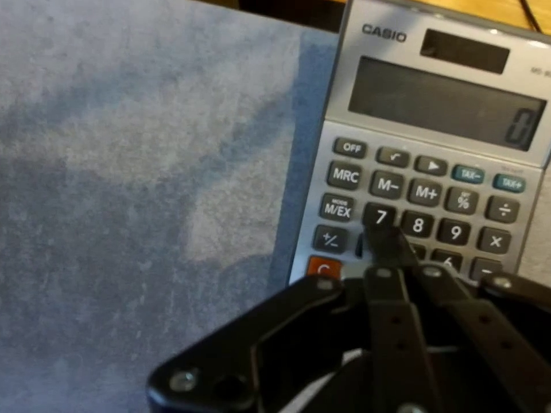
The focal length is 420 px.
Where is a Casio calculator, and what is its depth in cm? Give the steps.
Pixel: (441, 140)
Edge pixels: (320, 136), (541, 183)
Span in pixels = sqrt((541 - 320)**2 + (183 - 136)**2) = 226 px
Physical span ~ 10.1 cm
Distance from the camera = focal length * physical span / span in pixels = 420 * 10.1 / 226 = 18.8 cm
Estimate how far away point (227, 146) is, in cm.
19.1
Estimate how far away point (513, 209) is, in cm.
18.7
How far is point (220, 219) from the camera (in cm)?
19.3
